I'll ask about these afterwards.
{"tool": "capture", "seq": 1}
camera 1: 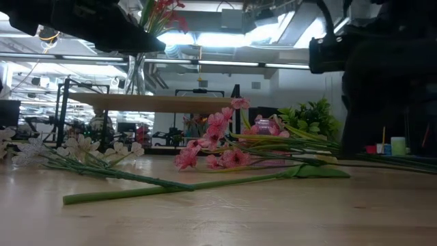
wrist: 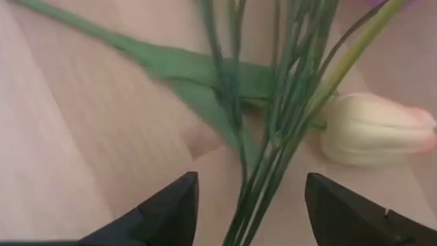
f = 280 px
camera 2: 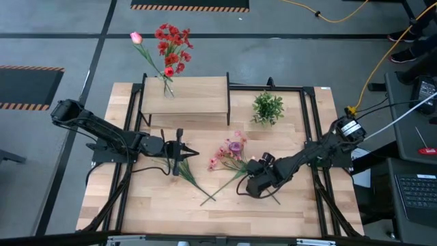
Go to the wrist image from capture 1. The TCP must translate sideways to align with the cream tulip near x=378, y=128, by 0.052 m right.
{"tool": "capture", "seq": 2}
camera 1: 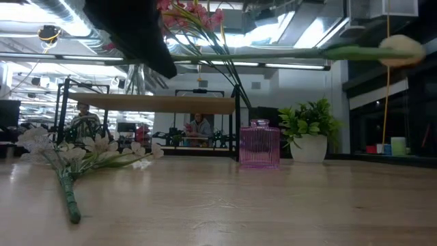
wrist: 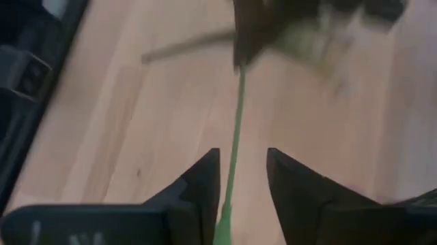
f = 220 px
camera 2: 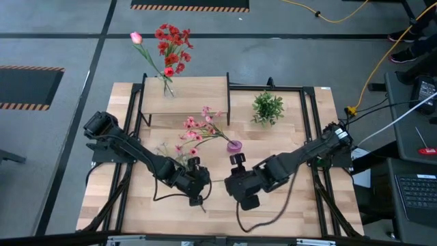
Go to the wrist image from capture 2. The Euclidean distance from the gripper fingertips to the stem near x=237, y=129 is 0.197 m.
